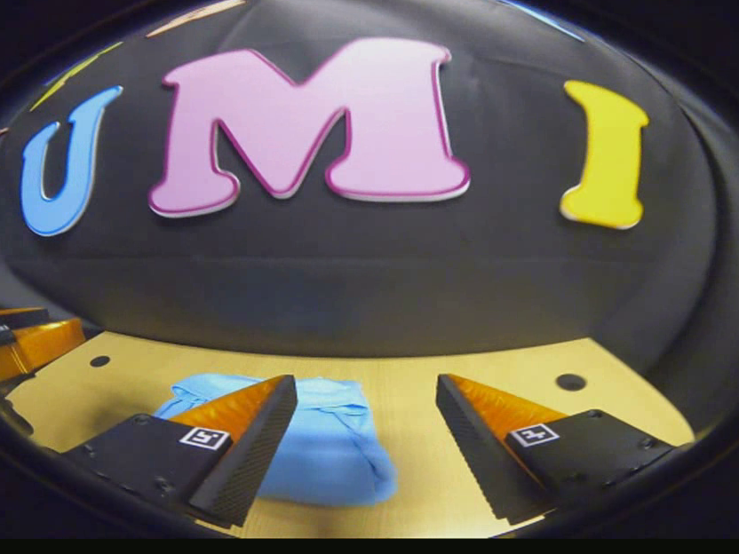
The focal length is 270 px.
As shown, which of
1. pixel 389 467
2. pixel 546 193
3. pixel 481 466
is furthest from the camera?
pixel 546 193

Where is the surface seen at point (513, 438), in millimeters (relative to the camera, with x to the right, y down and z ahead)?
(52, 64, 65)

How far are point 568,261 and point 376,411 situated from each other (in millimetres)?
389

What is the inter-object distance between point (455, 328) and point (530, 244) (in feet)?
0.617

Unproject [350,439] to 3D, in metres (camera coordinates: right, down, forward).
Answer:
(-0.022, 0.227, 0.273)

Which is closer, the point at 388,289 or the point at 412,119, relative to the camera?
the point at 412,119

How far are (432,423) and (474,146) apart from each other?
387mm

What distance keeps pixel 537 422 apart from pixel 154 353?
2.165 feet

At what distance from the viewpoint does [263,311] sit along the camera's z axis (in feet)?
1.228

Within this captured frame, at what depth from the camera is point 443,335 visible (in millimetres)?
409

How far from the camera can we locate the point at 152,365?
377 mm

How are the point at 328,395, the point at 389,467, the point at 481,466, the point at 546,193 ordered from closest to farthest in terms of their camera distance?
the point at 481,466 < the point at 389,467 < the point at 546,193 < the point at 328,395

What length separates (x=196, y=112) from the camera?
0.194 meters

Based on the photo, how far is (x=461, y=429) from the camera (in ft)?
0.319

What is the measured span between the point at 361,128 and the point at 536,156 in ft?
0.707

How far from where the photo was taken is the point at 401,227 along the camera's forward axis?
0.303 m

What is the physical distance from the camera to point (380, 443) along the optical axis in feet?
0.865

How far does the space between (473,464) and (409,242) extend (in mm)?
275

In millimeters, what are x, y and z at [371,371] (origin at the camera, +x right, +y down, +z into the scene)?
(5, 177, 422)

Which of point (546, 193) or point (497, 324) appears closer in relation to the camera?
point (546, 193)

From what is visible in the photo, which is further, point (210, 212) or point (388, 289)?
point (388, 289)

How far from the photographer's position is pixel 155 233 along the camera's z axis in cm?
28.4

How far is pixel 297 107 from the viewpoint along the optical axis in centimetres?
21.5
